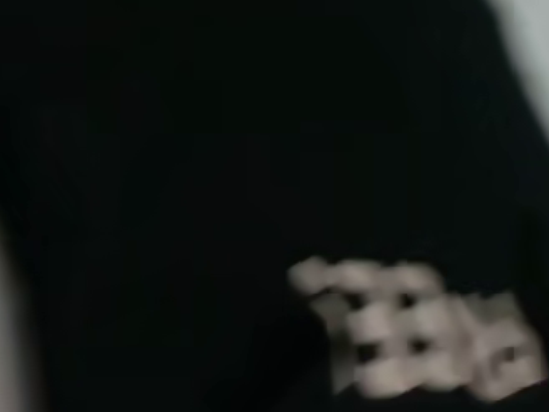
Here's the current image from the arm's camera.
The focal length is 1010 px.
Question: quick check: point (407, 179) or point (77, 14) closer to cam?
Answer: point (77, 14)

Question: From the camera's viewpoint, is point (451, 30) closer in than point (354, 119)? True or false?
Answer: false

Question: How far apart, point to point, are point (77, 14) and point (548, 44), in millimeters?
Answer: approx. 441 mm

Question: From where this photo was taken, how far away is point (271, 30), in millimeters?
Answer: approx. 415 mm

Question: Tell me the distance between the camera and point (294, 7). Measure in millimeters.
Answer: approx. 439 mm

Question: Compute the depth of point (548, 44) in camera coordinates. Measure in millimeters.
Answer: approx. 689 mm

Question: What's the length of the vector from point (354, 119) to point (407, 179), in millimeters?
Answer: approx. 37 mm

